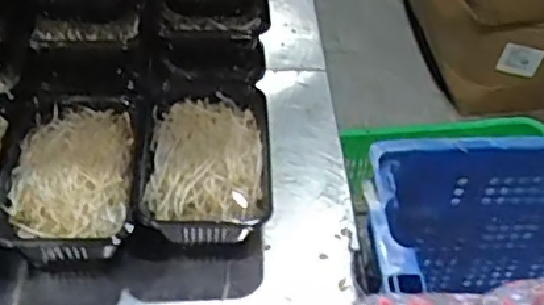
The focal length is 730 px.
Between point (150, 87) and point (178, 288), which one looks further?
point (150, 87)

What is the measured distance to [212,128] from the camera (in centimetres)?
71.0

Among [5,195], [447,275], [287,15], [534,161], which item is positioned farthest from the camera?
[287,15]

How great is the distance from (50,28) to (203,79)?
161 mm

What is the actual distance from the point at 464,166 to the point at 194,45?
295 millimetres

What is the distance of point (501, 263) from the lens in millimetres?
841

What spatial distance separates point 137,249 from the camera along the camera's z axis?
2.256 feet

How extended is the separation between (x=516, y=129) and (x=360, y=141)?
34.7cm

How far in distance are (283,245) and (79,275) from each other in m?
0.191

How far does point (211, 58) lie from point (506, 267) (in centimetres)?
41.5

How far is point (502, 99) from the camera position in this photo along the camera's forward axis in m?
1.980

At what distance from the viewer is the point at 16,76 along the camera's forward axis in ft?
2.486

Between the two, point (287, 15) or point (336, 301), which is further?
point (287, 15)

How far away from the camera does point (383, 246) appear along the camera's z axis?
1.984 feet

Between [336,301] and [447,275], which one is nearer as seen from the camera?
[336,301]

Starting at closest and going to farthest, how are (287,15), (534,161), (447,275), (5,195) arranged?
(5,195) → (534,161) → (447,275) → (287,15)

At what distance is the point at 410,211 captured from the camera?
765 millimetres

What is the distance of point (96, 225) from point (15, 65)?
0.219m

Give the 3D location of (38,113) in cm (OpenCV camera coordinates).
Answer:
(-23.2, -3.9, 72.7)

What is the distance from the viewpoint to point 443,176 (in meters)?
0.731

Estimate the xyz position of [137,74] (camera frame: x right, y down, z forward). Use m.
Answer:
(-0.142, -0.083, 0.773)

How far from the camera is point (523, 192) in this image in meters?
0.758

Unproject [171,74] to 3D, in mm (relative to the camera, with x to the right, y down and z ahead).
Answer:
(-108, -84, 786)
